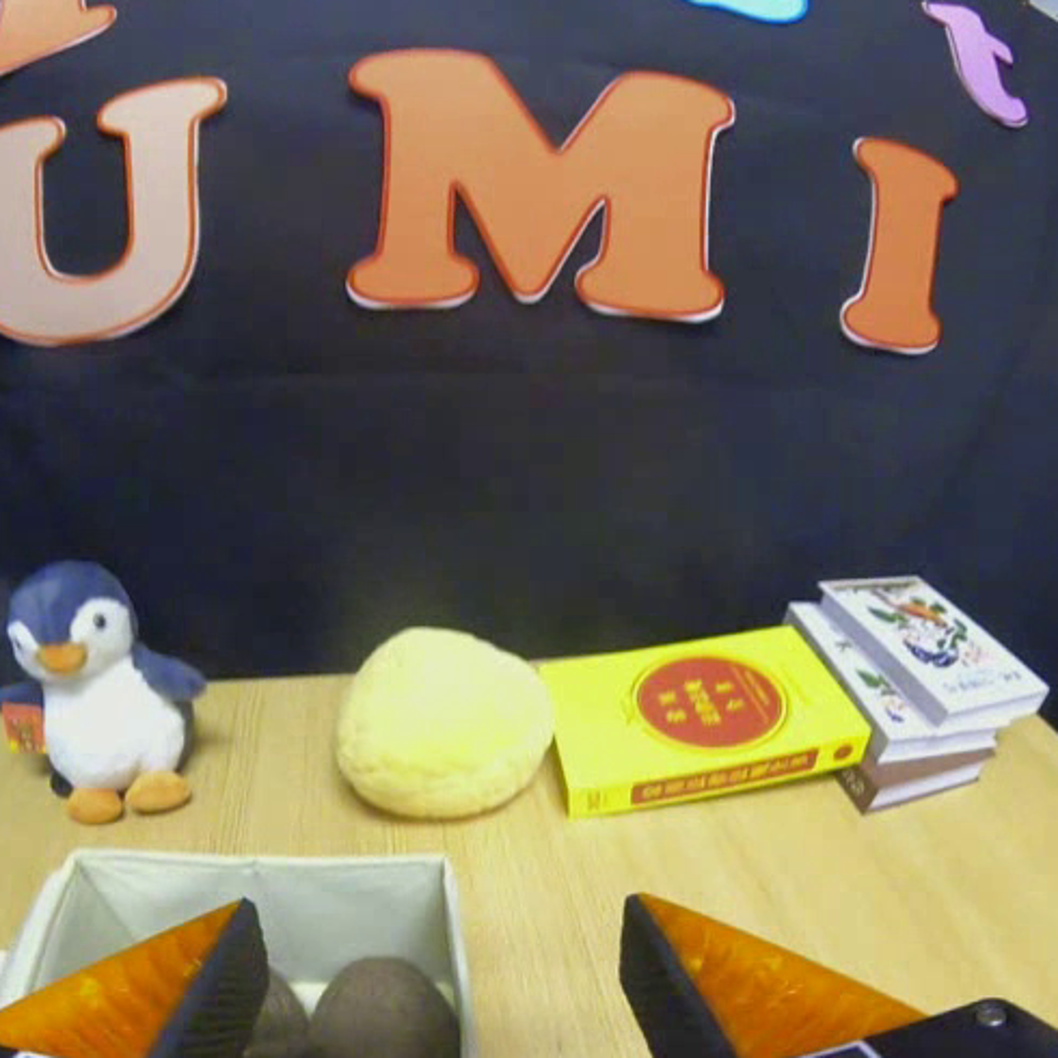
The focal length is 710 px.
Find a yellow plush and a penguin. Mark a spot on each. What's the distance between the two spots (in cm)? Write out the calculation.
Yellow plush: at (450, 698), depth ≈ 49.2 cm
Penguin: at (113, 692), depth ≈ 49.3 cm
Difference in the image plane ≈ 25.5 cm
Depth difference = 49.3 - 49.2 = 0.1 cm
Distance = √(difference in the image plane² + depth difference²) = √(25.5² + 0.1²) = 25.5 cm
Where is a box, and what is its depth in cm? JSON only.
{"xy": [353, 907], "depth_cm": 31.8}
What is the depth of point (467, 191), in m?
0.513
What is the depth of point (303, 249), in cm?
54.4
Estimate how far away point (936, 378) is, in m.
0.646
